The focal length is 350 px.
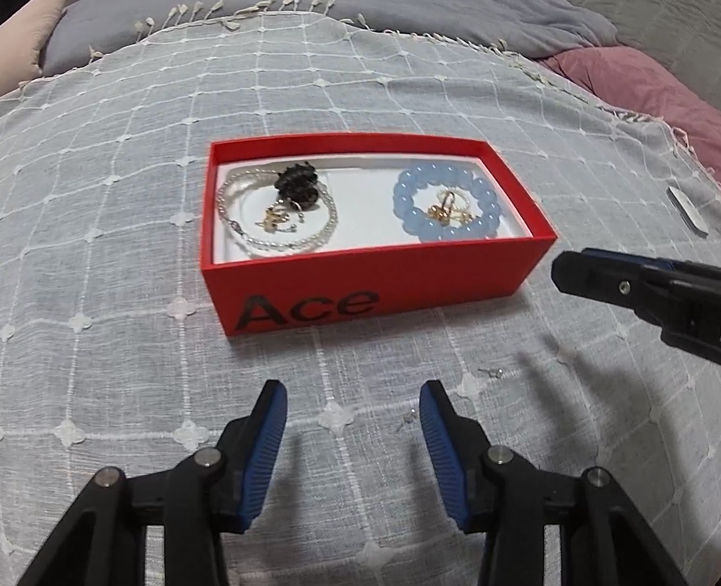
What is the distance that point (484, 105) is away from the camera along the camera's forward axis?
0.370m

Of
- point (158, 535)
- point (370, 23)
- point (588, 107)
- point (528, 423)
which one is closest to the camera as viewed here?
point (158, 535)

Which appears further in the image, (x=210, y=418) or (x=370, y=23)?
(x=370, y=23)

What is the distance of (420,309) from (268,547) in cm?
14.6

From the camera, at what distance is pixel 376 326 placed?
186 millimetres

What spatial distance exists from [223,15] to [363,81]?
0.359m

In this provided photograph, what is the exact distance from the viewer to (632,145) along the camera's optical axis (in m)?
0.402

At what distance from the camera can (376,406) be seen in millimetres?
161

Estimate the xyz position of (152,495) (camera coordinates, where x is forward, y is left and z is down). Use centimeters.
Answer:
(6.5, 5.1, 5.0)

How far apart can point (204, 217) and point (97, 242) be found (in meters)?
0.122

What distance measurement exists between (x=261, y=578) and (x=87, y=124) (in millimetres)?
446

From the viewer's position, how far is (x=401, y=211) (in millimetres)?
183

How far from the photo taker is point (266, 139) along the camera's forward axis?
0.176 m

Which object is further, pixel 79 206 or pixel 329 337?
pixel 79 206

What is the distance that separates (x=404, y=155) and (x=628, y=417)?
0.225 m

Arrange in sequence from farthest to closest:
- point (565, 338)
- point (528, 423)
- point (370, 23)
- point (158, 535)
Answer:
point (370, 23) → point (565, 338) → point (528, 423) → point (158, 535)

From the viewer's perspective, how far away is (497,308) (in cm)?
20.3

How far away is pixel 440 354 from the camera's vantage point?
7.11 inches

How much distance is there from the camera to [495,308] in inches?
7.98

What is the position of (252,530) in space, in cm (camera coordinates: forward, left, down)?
(12.0, 4.6, 10.3)

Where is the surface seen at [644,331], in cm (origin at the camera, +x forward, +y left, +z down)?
(21.0, -22.7, 2.9)

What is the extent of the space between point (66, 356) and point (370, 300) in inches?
6.95

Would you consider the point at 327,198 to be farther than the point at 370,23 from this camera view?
No
